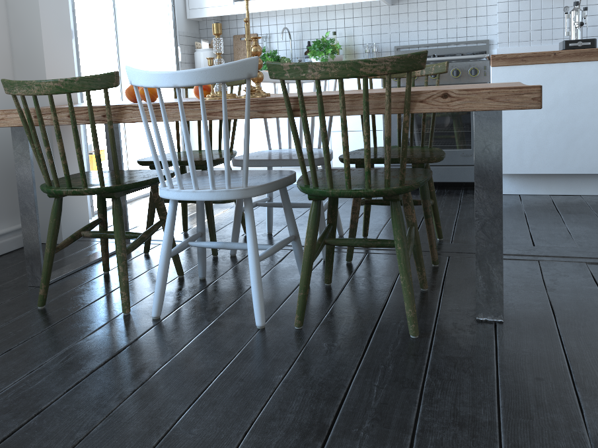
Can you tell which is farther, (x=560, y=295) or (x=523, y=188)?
(x=523, y=188)

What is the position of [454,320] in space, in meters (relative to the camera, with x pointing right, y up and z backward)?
(0.48, -0.30, -1.86)

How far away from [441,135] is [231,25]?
2.09 meters

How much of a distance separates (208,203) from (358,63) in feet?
4.21

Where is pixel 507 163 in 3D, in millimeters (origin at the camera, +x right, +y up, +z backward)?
(1289, 376, -3608)

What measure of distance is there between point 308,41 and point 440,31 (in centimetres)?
103

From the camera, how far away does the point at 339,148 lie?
4242 millimetres

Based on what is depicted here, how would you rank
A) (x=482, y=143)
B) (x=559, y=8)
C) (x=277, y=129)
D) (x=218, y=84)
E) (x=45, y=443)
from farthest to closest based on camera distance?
1. (x=559, y=8)
2. (x=277, y=129)
3. (x=218, y=84)
4. (x=482, y=143)
5. (x=45, y=443)

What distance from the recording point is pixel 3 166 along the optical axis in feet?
9.38

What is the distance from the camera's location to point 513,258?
244 centimetres

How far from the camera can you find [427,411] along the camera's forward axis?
139cm

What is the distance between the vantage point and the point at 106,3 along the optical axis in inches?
168

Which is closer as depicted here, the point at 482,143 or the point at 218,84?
the point at 482,143

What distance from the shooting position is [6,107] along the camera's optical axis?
2850 mm

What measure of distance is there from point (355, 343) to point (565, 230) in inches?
62.3

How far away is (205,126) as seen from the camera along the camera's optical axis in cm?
172

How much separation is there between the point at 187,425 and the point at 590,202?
284 centimetres

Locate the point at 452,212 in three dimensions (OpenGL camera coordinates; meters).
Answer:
(0.86, 0.07, -3.31)

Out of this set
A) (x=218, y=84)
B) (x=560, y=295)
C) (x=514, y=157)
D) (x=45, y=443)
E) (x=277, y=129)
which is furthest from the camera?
(x=514, y=157)

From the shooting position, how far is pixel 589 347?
5.41 ft

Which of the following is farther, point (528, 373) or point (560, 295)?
point (560, 295)

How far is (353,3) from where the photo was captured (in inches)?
175

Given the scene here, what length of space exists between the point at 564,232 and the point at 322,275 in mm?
1257
